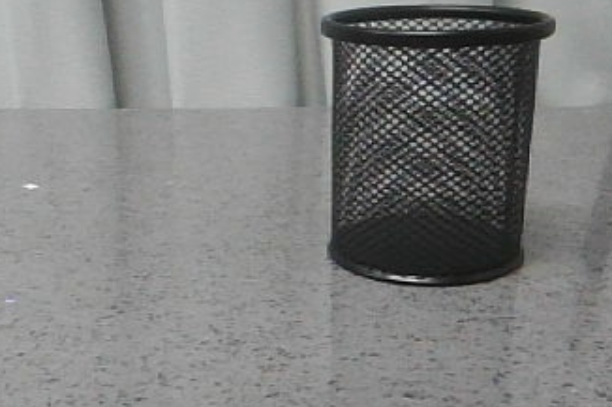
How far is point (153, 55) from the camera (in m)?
0.702
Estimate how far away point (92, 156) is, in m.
0.688
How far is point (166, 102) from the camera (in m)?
0.712
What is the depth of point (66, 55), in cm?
65.9
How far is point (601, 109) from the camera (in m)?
0.712
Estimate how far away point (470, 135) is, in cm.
33.4
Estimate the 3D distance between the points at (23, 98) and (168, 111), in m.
0.108
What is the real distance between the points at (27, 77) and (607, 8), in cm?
42.8
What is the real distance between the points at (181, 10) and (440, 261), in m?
0.381
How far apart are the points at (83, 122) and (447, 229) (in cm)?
41.0
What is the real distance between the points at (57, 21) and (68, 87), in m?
0.046
